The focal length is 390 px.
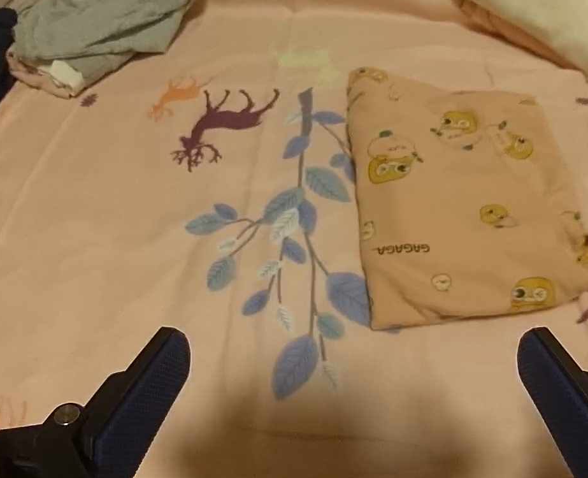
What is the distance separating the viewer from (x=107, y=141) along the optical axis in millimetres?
366

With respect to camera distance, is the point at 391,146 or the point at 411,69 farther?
the point at 411,69

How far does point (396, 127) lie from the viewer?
0.989ft

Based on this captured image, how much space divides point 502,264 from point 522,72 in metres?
0.31

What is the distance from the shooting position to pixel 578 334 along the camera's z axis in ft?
0.72

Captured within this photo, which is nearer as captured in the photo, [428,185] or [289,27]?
[428,185]

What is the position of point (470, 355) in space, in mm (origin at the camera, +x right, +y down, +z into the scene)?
(109, 75, 223)

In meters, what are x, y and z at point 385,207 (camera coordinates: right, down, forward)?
(0.063, -0.022, 0.267)

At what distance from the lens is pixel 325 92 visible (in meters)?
0.38

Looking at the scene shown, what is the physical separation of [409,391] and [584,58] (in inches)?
18.76

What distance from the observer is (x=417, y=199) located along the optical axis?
10.39 inches

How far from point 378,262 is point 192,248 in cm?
13.5

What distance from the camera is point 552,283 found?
222mm

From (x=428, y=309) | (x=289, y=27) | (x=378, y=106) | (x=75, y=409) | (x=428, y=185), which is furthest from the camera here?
(x=289, y=27)

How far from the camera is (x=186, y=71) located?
42.8cm

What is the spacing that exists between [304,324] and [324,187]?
116mm

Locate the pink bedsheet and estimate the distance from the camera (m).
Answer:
(72, 264), 0.283 m

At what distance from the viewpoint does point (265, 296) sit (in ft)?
0.85
